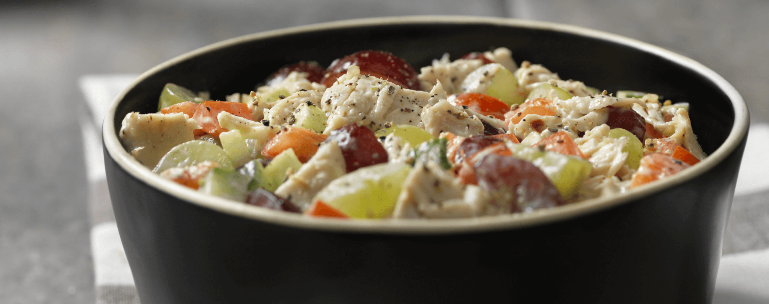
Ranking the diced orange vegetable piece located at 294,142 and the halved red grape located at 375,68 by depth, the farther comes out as the halved red grape.
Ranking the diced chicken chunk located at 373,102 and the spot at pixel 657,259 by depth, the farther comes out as the diced chicken chunk located at 373,102.
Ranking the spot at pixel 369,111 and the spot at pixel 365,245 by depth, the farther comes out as the spot at pixel 369,111.
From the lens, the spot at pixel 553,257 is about 18 cm away.
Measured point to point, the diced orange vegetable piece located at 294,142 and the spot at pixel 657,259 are 9 cm apart.
